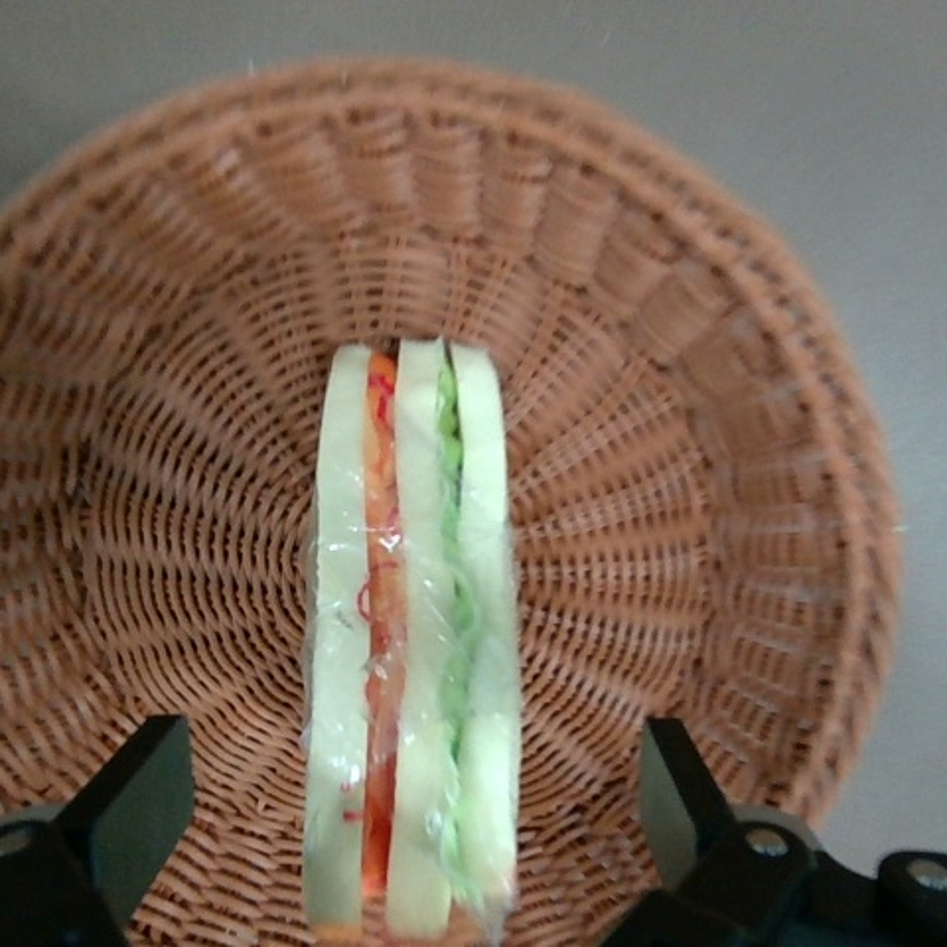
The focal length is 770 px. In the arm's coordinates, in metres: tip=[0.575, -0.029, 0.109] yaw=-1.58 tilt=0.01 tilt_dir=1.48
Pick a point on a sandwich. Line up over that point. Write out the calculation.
Sandwich: at (415, 689)
Spot straight below the gripper: (422, 726)
Gap right in the image ≈ -0.002 m
Gap up in the image ≈ 0.006 m
Image right, in the arm's axes = (cos(yaw), sin(yaw)) = (cos(-1.58), sin(-1.58)) = (-0.009, -1.000)
Image up, in the arm's axes = (-sin(yaw), cos(yaw)) = (1.000, -0.009)
Move = gap right · image right + gap up · image up = -0.002 · (-0.009, -1.000) + 0.006 · (1.000, -0.009) = (0.006, 0.002) m
Target = tip + move = (0.575, -0.029) + (0.006, 0.002) = (0.581, -0.027) m
Length of the move = √(0.006² + 0.002²) = 0.006 m
Lined up before the move (within 0.02 m)? 0.006 < 0.02, so yes
